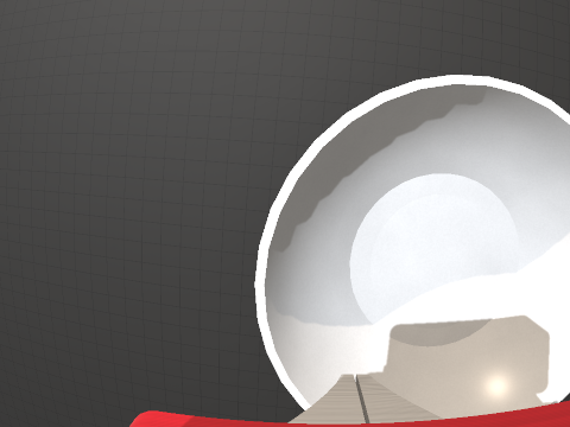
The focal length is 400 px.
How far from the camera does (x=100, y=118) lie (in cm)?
16.3

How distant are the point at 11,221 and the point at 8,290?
39mm

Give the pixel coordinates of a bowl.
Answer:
(444, 250)

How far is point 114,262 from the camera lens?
0.17 meters

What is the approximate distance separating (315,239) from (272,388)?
7.9cm

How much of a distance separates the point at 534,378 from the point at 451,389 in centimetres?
3.6

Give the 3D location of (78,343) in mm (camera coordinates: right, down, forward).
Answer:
(-106, 66, 179)

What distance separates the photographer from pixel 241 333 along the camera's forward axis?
17.0 centimetres

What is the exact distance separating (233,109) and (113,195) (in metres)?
0.07

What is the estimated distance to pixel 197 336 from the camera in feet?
0.56

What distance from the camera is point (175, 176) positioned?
16.3cm

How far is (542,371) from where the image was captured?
131 mm

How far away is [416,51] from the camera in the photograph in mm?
147

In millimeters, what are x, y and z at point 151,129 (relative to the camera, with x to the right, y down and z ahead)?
(-57, -35, 161)

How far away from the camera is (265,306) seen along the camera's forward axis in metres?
0.12
